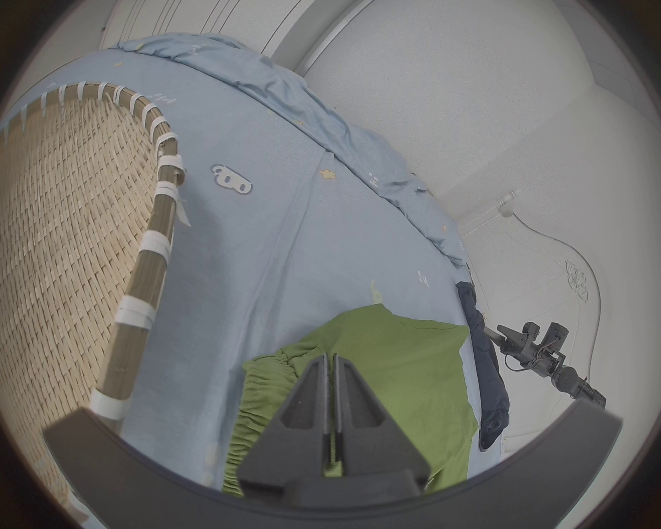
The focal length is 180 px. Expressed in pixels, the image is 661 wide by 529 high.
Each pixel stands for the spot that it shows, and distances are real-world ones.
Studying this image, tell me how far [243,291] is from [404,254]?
1.095 ft

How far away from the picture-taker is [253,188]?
188 millimetres

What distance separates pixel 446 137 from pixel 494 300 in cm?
123.0

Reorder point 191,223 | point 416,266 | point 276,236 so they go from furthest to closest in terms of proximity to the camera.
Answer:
1. point 416,266
2. point 276,236
3. point 191,223

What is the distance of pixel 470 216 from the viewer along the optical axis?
1108 millimetres

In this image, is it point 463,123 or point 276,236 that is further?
point 463,123

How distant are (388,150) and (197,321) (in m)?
0.728

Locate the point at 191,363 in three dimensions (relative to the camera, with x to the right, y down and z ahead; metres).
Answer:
(-0.087, 0.062, 0.087)

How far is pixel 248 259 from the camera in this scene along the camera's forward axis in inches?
5.83

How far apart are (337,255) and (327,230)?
0.123 ft

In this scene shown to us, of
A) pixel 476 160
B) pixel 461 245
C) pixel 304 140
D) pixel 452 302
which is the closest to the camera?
pixel 304 140

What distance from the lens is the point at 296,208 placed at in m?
0.218

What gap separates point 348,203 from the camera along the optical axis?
0.314 m

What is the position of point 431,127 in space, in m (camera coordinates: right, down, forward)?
(0.761, -1.033, 1.046)

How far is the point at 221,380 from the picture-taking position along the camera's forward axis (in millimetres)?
93

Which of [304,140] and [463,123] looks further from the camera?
[463,123]

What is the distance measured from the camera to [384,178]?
45.2 cm

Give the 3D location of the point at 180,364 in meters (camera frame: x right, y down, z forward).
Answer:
(-0.092, 0.062, 0.082)

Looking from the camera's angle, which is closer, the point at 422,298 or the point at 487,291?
the point at 422,298

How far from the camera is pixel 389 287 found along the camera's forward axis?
0.900ft

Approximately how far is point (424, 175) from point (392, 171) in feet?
3.842

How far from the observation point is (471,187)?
121.3cm

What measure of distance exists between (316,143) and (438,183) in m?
1.496
